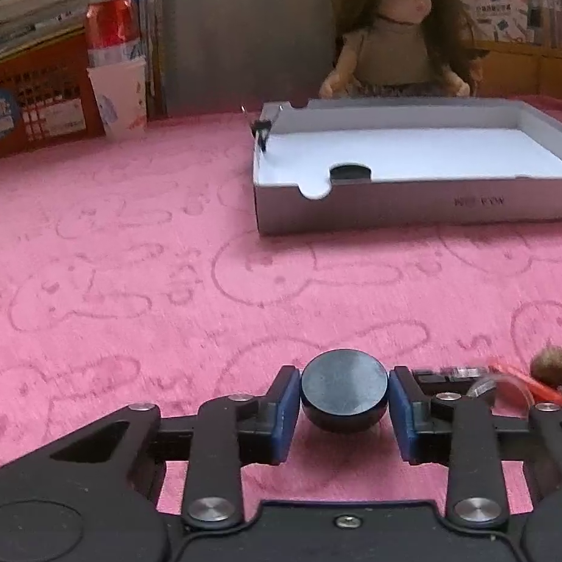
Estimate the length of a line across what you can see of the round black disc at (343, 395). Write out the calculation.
Actual size: about 2.9 cm
Opposite edges: (343, 433), (345, 349)
Size in the image = sqrt((345 - 343)^2 + (433 - 349)^2) = 84 px
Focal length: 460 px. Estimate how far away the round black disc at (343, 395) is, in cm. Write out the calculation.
Depth = focal length * actual size / size in the image = 460 * 2.9 / 84 = 15.9 cm
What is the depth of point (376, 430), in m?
0.174
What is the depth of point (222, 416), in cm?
9.2
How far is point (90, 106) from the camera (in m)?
0.515
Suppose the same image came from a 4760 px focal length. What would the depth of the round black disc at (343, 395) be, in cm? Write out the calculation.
Depth = focal length * actual size / size in the image = 4760 * 2.9 / 84 = 164.3 cm
